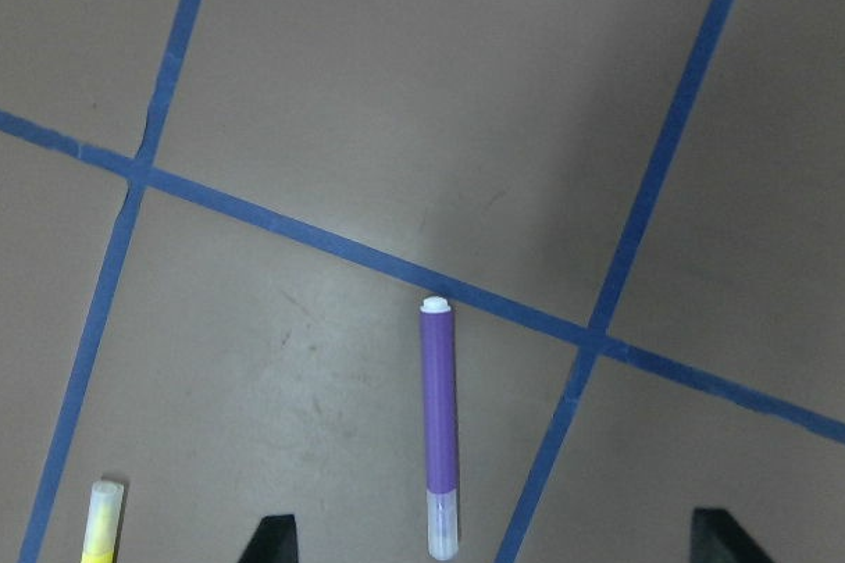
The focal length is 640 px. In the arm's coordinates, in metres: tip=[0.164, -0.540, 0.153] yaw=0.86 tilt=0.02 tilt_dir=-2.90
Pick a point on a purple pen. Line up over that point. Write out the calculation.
Purple pen: pixel (438, 330)
Going straight down, the gripper lands at: (472, 372)
Error right in the image ≈ -0.017 m
Error up in the image ≈ 0.024 m
Image right, in the arm's axes = (cos(yaw), sin(yaw)) = (cos(0.86), sin(0.86)) = (0.652, 0.758)
Image up, in the arm's axes = (-sin(yaw), cos(yaw)) = (-0.758, 0.652)
Move = error right × image right + error up × image up = -0.017 × (0.652, 0.758) + 0.024 × (-0.758, 0.652) = (-0.029, 0.003) m
New position = tip + move = (0.164, -0.540) + (-0.029, 0.003) = (0.135, -0.537) m
Length of the move = √((-0.029)² + 0.003²) = 0.029 m
Lined up before moving (within 0.02 m)? 0.029 ≥ 0.02, so no
